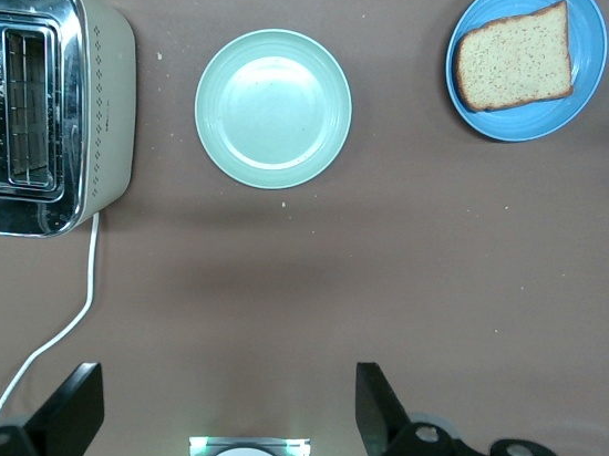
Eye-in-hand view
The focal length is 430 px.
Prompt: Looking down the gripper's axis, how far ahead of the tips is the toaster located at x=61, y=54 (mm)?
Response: 231mm

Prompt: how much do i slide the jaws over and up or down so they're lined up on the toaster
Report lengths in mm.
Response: left by 165mm, up by 180mm

